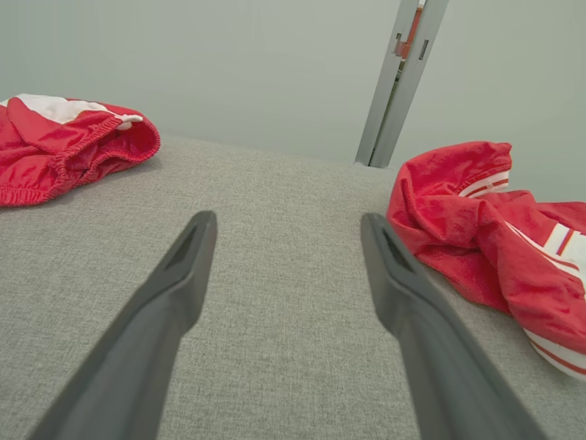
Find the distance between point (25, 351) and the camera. 187 mm
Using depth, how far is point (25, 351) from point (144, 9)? 622 mm
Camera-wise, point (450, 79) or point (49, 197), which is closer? point (49, 197)
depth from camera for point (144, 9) 605 mm
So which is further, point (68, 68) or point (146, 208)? point (68, 68)
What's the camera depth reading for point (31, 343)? 191 mm
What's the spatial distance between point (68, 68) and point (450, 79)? 736 mm
